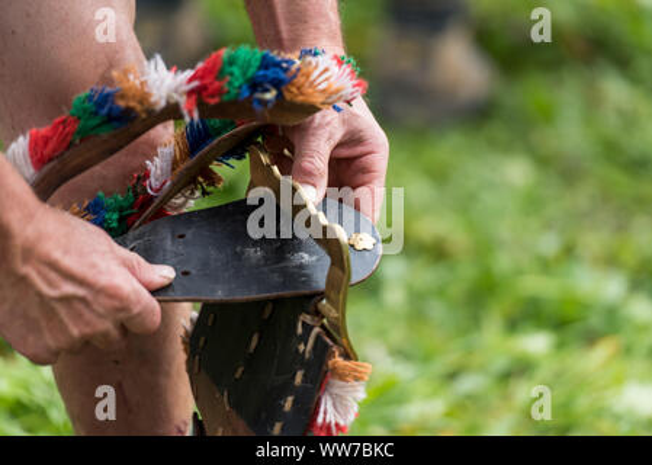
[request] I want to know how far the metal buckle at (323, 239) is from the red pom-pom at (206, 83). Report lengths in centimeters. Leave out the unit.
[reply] 15.6
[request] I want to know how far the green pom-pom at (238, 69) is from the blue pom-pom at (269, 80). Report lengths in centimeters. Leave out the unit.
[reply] 2.6
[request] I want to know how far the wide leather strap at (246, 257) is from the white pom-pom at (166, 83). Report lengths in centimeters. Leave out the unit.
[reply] 17.3
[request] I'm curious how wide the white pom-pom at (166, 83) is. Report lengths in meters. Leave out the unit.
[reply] 0.040
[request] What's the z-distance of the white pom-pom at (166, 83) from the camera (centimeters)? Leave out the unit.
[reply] 99.2
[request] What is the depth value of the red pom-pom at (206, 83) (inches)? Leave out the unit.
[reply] 39.0
